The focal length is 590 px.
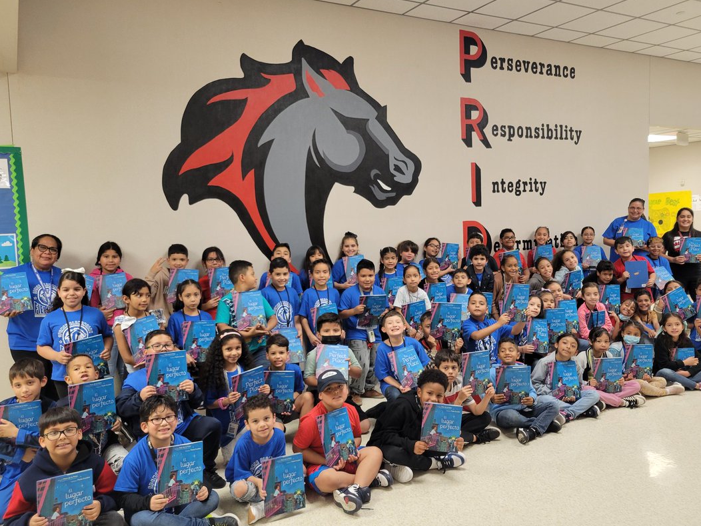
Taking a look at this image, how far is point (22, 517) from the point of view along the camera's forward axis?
2394 mm

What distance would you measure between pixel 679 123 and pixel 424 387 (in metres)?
7.13

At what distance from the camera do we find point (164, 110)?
16.2ft

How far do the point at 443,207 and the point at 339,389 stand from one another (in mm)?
3638

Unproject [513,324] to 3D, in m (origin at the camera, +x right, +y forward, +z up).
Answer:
(1.34, 4.75, -0.50)

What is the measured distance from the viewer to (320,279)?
15.9 feet

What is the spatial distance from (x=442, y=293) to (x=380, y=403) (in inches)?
53.5

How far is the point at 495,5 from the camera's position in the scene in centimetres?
596

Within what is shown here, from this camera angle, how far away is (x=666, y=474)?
3.24 metres

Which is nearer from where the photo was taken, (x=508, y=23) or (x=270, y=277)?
(x=270, y=277)

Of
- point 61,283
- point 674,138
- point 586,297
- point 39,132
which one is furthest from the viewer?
point 674,138

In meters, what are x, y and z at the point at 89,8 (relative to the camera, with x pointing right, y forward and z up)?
(-2.02, 4.65, 1.98)

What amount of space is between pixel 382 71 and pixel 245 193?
1.96m

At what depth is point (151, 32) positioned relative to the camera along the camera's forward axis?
4.89 metres

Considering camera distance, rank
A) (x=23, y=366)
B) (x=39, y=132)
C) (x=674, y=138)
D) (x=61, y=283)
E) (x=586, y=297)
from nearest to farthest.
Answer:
1. (x=23, y=366)
2. (x=61, y=283)
3. (x=39, y=132)
4. (x=586, y=297)
5. (x=674, y=138)

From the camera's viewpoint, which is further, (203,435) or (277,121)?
(277,121)

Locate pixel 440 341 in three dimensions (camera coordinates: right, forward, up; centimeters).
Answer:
(73, 471, -64)

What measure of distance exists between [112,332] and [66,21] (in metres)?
2.45

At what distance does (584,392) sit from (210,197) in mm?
3443

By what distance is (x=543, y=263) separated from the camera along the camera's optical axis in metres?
5.88

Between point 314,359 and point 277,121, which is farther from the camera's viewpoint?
point 277,121

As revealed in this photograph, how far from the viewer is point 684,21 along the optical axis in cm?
670

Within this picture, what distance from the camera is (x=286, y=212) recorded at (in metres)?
5.51
